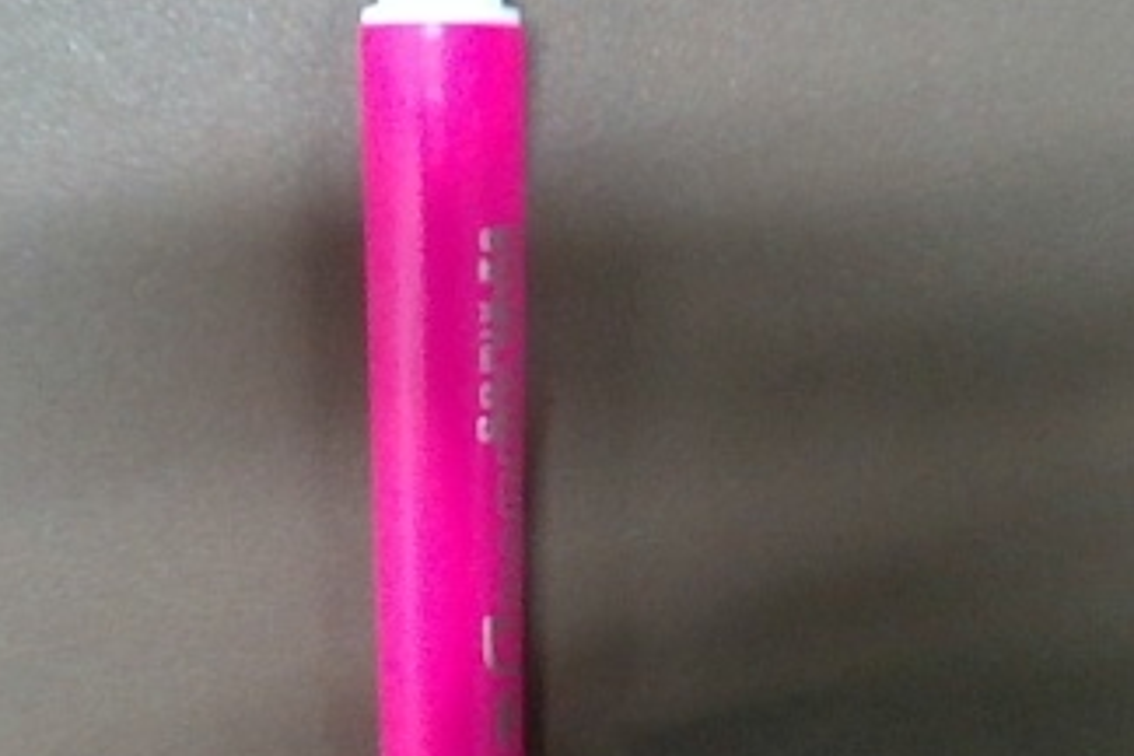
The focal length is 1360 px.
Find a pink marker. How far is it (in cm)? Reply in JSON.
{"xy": [442, 43], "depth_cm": 12.0}
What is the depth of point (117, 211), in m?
0.132
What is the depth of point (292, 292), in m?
0.136
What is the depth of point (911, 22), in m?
0.131
